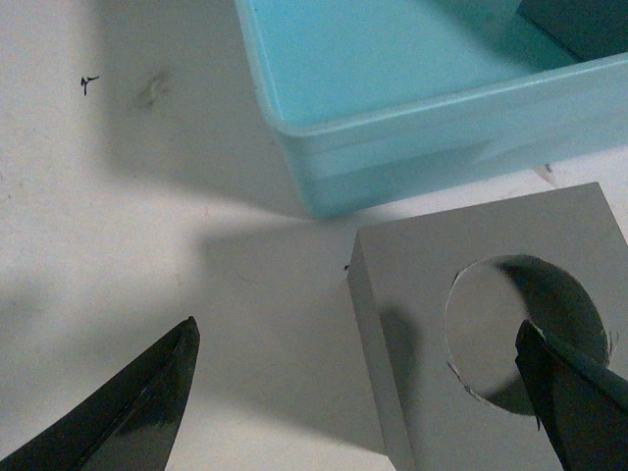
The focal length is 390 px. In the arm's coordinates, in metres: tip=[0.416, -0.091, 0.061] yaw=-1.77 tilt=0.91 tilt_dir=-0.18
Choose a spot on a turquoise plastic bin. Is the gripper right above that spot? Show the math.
Turquoise plastic bin: pixel (445, 110)
Where the gripper would land: (333, 361)
Gap right in the picture: about 0.033 m
Gap up in the picture: about 0.069 m
Picture right, in the arm's axes = (cos(yaw), sin(yaw)) = (cos(-1.77), sin(-1.77)) = (-0.198, -0.980)
Picture up, in the arm's axes = (-sin(yaw), cos(yaw)) = (0.980, -0.198)
Move = gap right * picture right + gap up * picture up = 0.033 * (-0.198, -0.980) + 0.069 * (0.980, -0.198) = (0.061, -0.046) m
New position = tip + move = (0.416, -0.091) + (0.061, -0.046) = (0.477, -0.137) m
Length of the move = sqrt(0.061^2 + (-0.046)^2) = 0.076 m
Lined up (within 0.02 m)? 0.076 >= 0.02, so no
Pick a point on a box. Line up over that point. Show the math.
Box: pixel (445, 284)
Where the gripper would land: (333, 361)
Gap right in the picture: about 0.034 m
Gap up in the picture: about 0.017 m
Picture right, in the arm's axes = (cos(yaw), sin(yaw)) = (cos(-1.77), sin(-1.77)) = (-0.198, -0.980)
Picture up, in the arm's axes = (-sin(yaw), cos(yaw)) = (0.980, -0.198)
Move = gap right * picture right + gap up * picture up = 0.034 * (-0.198, -0.980) + 0.017 * (0.980, -0.198) = (0.010, -0.037) m
New position = tip + move = (0.416, -0.091) + (0.010, -0.037) = (0.426, -0.128) m
Length of the move = sqrt(0.010^2 + (-0.037)^2) = 0.038 m
Lined up already (within 0.02 m)? 0.038 >= 0.02, so no
